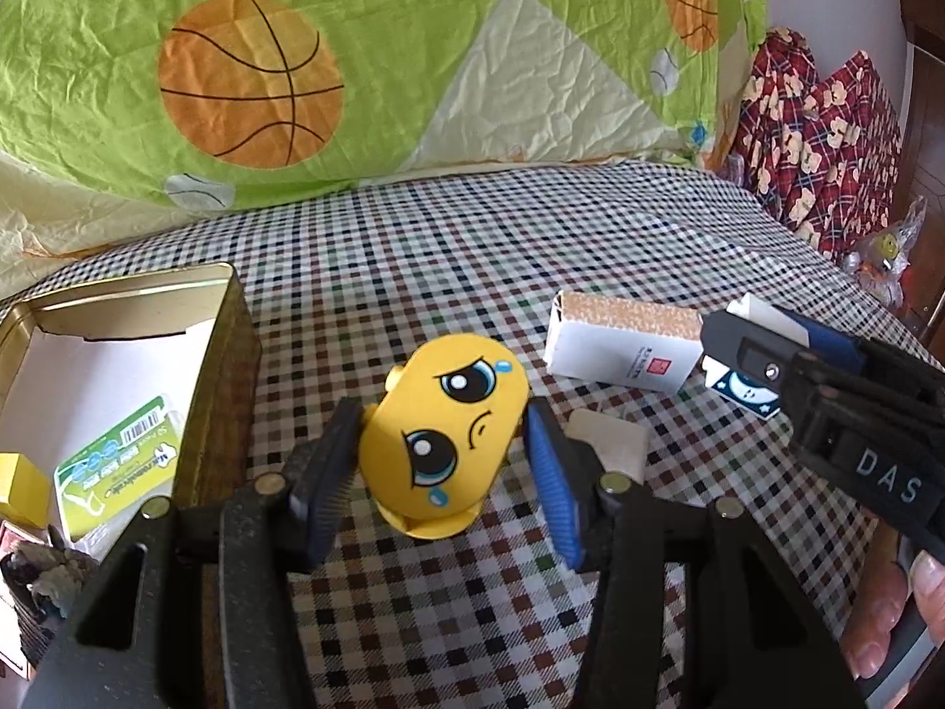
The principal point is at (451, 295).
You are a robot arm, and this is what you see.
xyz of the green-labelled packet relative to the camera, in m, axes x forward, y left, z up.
[0.111, 0.126, -0.060]
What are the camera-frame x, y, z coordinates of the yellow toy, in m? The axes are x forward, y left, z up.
[0.104, -0.002, -0.036]
